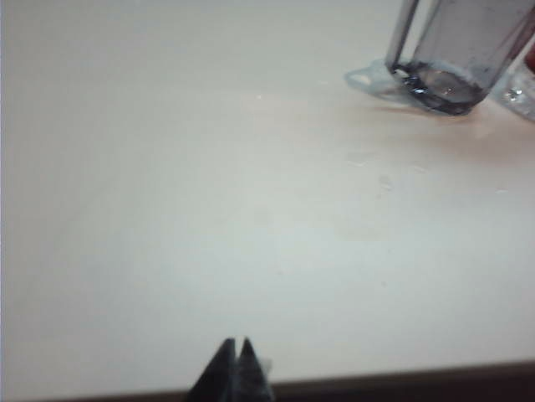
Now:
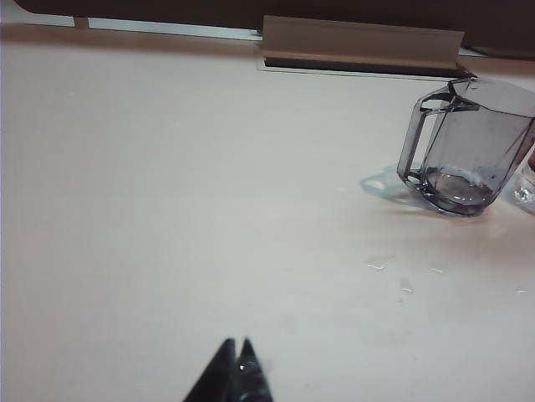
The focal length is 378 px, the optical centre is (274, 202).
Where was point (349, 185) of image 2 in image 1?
[333, 80]
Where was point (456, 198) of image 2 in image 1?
[445, 94]
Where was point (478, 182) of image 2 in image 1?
[468, 79]
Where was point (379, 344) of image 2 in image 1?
[357, 237]
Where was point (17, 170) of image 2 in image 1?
out of view
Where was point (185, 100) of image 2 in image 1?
out of view
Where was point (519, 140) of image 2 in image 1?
[518, 29]
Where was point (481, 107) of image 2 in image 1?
out of view
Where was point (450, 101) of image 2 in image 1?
out of view
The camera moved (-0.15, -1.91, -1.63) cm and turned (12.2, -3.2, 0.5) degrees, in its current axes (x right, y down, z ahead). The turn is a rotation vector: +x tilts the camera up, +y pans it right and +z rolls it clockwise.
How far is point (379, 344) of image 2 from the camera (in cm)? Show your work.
Same point in image 1: (357, 237)
Lens distortion: small
Without the rotation = (357, 237) rotated by (-12.2, 3.2, -0.5) degrees = (384, 321)
Shift in y = 321 − 344 = -23 px
Pixels from centre = 321 − 202 = 119 px
Depth = (focal length × move down − pixels from centre × move ahead) / shift = (378 × (-1.91) − 119 × (-1.63)) / (-23) = (-721.98 − (-193.97)) / (-23) = -528.01 / (-23) = 23.0 cm
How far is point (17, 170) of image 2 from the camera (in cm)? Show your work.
Same point in image 1: out of view, so can't triangulate
Estimated depth ≈ 34.8 cm
